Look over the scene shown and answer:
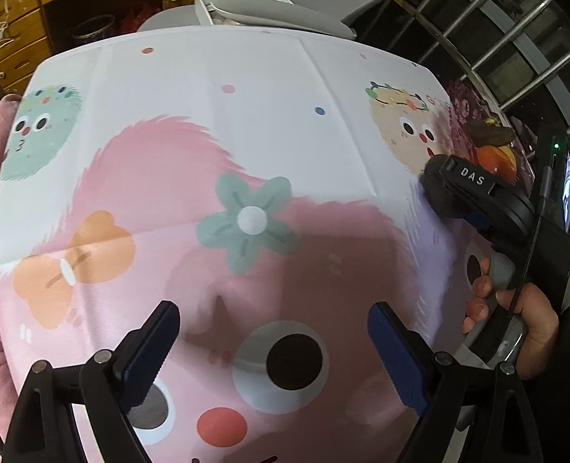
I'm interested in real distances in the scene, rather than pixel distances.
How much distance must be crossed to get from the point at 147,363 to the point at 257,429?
0.369 feet

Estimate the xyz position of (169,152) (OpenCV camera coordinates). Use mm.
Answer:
(-86, -60, 170)

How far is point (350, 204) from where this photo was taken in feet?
0.679

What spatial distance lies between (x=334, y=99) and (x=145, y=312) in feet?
0.853

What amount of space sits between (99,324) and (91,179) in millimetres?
104

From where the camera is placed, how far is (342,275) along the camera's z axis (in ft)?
0.612

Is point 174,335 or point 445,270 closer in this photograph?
point 174,335

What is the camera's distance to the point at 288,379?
0.501 feet

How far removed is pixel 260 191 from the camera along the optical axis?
0.184 meters

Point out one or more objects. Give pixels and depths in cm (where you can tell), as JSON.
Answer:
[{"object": "grey chair", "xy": [272, 9]}, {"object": "cartoon-print tablecloth", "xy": [230, 120], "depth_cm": 19.4}]

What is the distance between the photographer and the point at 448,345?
205 mm

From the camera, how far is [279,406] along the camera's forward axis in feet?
0.476

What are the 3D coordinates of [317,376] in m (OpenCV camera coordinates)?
(0.024, 0.102, 0.159)

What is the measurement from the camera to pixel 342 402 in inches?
6.23

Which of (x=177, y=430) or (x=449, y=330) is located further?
(x=449, y=330)

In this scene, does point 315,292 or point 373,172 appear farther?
point 373,172

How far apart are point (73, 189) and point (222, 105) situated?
141 millimetres

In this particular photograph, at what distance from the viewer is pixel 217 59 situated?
21.2 cm
